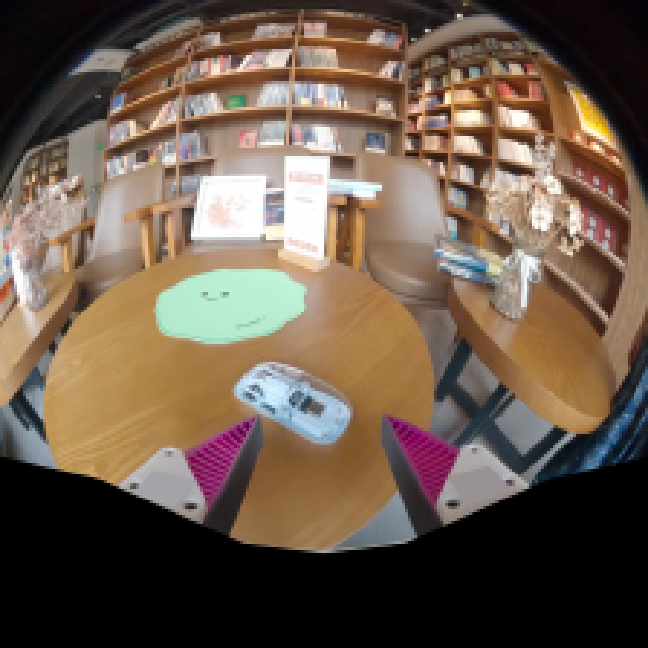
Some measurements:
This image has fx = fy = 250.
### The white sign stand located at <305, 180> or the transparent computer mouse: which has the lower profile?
It's the transparent computer mouse.

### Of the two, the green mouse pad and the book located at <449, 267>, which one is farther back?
The book is further away.

